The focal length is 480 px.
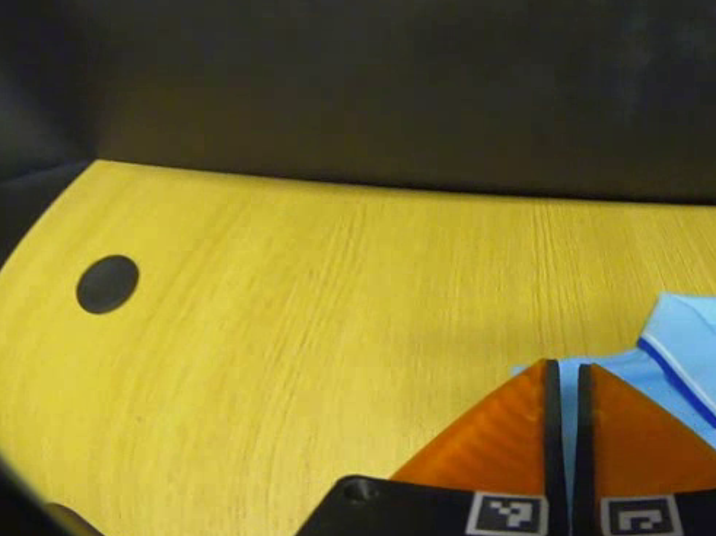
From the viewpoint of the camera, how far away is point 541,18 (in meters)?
0.179

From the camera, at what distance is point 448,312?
0.237m

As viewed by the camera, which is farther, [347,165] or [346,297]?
[347,165]

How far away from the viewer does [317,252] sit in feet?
0.916

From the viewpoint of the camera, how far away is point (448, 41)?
0.203 m

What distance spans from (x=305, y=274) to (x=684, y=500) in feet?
0.748

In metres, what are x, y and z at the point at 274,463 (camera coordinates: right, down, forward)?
(-0.047, 0.097, 0.192)

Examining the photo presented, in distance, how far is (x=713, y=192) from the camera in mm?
235

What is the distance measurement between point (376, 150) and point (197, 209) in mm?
143

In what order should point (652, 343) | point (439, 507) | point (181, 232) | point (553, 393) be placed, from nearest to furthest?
point (439, 507) → point (553, 393) → point (652, 343) → point (181, 232)

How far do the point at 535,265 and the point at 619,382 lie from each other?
13.9 cm

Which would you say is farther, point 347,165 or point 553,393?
point 347,165

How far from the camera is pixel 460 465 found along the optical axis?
0.312 ft

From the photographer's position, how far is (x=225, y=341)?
0.242m

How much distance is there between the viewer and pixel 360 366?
222 millimetres

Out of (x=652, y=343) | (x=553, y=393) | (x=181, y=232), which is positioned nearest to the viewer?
(x=553, y=393)

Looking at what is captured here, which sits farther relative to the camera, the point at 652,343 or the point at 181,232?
the point at 181,232

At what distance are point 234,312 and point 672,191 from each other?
0.281 meters

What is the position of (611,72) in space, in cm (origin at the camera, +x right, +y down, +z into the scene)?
(12.4, -11.4, 19.0)

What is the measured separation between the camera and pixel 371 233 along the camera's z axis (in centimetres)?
28.4

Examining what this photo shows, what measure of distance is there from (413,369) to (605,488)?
143 mm

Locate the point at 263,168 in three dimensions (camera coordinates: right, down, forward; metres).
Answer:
(-0.067, -0.069, 0.305)

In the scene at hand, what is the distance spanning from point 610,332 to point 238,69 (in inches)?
10.27
